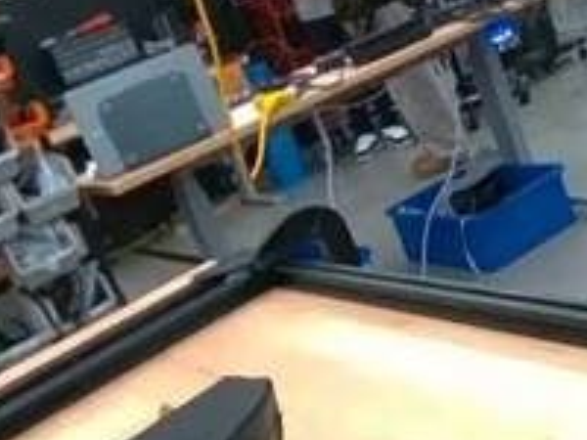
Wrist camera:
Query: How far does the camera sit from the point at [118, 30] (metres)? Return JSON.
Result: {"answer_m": 5.00}
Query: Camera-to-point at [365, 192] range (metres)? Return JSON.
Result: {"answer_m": 4.09}
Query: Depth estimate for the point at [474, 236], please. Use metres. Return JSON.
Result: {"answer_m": 2.98}
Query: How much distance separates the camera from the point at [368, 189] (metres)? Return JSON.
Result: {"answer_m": 4.07}
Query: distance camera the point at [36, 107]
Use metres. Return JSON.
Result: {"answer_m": 2.49}
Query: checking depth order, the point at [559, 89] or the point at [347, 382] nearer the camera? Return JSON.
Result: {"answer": "point at [347, 382]"}
